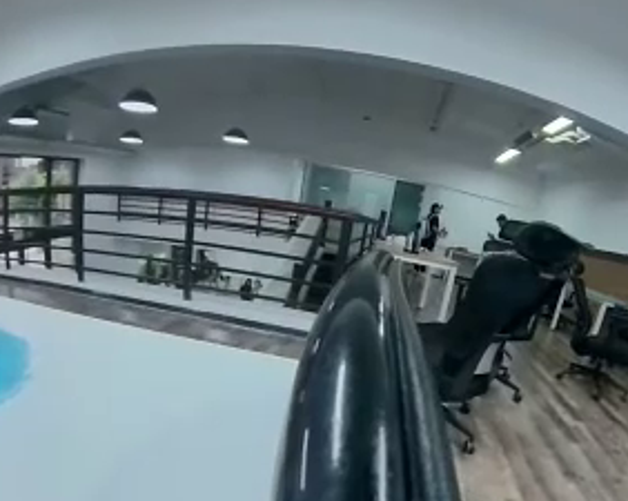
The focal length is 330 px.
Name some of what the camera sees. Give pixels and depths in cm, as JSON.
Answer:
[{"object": "backrest", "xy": [493, 306], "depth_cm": 110.8}]

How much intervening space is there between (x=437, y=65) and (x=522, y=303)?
6.775ft

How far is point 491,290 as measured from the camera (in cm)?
107.2

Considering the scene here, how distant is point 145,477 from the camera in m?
0.243

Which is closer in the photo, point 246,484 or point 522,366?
point 246,484

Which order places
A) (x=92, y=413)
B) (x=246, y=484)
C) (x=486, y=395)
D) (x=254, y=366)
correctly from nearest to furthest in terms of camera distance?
(x=246, y=484)
(x=92, y=413)
(x=254, y=366)
(x=486, y=395)

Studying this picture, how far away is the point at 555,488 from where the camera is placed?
3.314ft

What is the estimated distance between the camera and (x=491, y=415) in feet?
5.538

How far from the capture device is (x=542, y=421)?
63.85 inches

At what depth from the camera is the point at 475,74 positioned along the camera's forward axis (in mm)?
2349

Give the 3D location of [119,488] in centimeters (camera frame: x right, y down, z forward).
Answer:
(-17.5, 18.0, 22.7)

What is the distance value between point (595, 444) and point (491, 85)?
2.693 m

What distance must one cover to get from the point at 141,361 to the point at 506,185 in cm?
559.3

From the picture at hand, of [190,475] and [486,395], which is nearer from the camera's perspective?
[190,475]

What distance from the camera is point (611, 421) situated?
1.619m

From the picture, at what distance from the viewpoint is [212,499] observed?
0.224 metres

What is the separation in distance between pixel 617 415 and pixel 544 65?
9.355 ft

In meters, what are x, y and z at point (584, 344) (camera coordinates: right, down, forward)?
(2.365, 0.703, 2.278)
